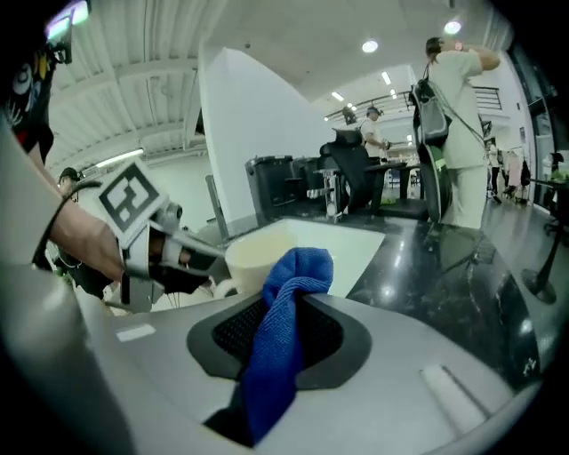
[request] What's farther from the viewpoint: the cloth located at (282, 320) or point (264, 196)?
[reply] point (264, 196)
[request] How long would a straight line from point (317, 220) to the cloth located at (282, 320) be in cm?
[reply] 46.4 cm
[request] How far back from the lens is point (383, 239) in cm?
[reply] 28.5 cm
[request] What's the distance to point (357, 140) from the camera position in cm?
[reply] 101.0 cm
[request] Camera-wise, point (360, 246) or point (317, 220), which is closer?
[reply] point (360, 246)
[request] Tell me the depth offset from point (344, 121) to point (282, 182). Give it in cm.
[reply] -326.1 cm
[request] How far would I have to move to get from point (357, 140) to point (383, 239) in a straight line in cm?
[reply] 116.3 cm
